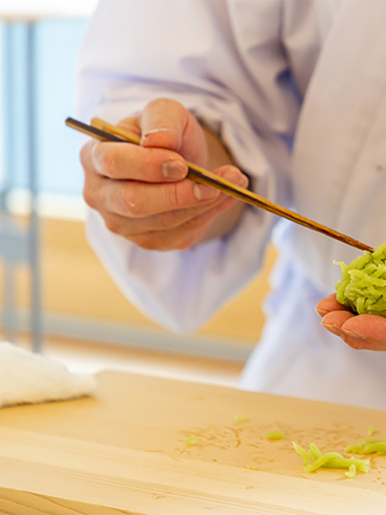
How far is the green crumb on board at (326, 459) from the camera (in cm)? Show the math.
Endpoints: (302, 457), (369, 461)
Physical span ≈ 3.4 cm
Apparent span = √((369 - 302)² + (461 - 457)²) = 67 px
Focal length ≈ 1610 px
Depth = focal length × physical span / apparent span = 1610 × 3.4 / 67 = 81.7 cm
